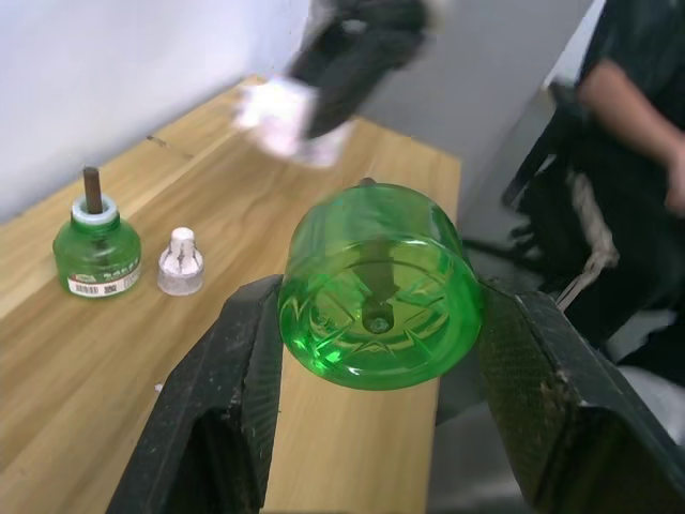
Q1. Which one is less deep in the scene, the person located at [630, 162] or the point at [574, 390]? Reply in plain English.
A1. Between the person located at [630, 162] and the point at [574, 390], the lens is nearest to the point at [574, 390].

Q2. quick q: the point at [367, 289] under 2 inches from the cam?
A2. nope

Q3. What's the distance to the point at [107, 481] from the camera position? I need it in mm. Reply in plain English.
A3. The point at [107, 481] has a depth from the camera of 182 millimeters.

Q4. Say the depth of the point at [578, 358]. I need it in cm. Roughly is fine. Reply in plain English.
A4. Seen from the camera, the point at [578, 358] lies at a depth of 6 centimeters.

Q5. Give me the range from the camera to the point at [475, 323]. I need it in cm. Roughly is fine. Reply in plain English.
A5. Measured from the camera, the point at [475, 323] is 9 centimeters away.

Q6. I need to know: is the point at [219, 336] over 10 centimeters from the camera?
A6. nope

